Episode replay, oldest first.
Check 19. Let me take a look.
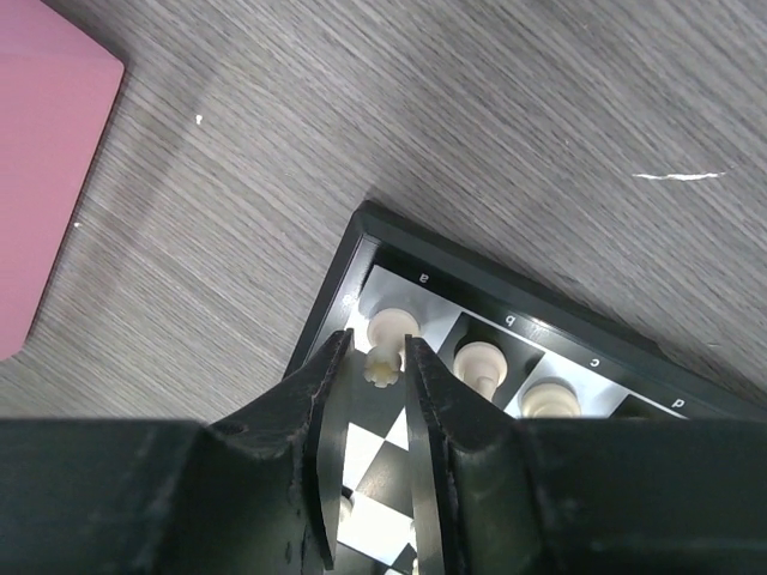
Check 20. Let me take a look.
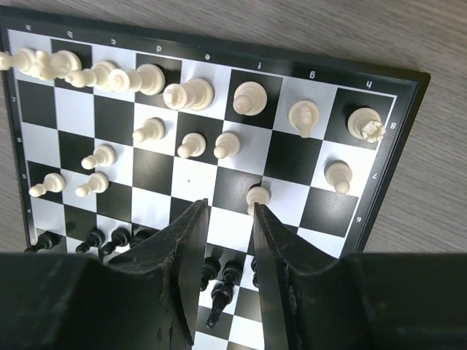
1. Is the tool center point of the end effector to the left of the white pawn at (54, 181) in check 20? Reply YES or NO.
NO.
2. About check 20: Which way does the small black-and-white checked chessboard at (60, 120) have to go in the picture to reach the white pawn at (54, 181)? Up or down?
Down.
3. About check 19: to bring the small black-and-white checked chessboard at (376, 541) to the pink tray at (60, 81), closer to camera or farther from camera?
Closer.
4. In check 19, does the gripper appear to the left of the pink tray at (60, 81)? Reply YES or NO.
NO.
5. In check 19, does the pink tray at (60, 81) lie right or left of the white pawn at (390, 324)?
Left.
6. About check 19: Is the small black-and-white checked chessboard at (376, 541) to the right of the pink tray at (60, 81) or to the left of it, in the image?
Right.
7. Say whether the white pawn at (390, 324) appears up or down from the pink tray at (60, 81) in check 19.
Down.
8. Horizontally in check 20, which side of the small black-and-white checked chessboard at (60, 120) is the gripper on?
Right.
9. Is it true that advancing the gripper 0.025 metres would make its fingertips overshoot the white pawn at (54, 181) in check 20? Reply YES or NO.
NO.
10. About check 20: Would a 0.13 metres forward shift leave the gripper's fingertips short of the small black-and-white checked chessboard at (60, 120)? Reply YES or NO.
NO.
